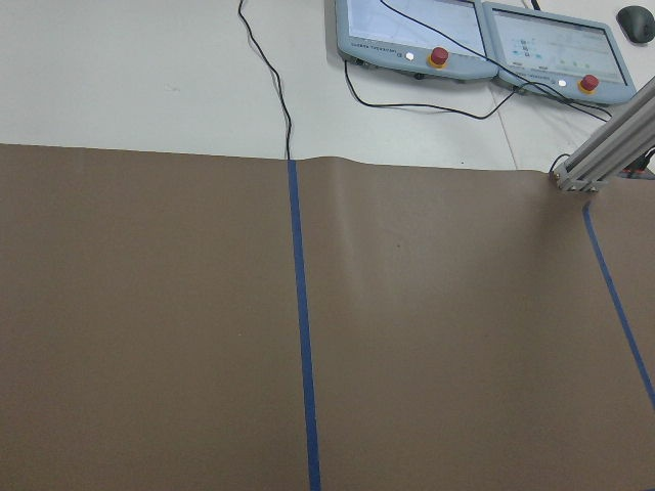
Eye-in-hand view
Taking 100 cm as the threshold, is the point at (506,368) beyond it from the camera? no
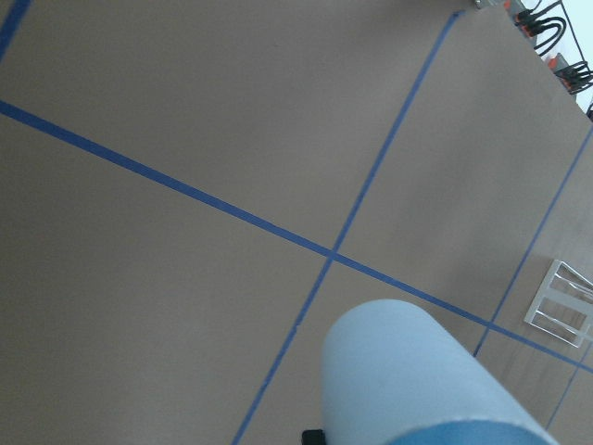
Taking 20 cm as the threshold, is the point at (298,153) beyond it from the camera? yes
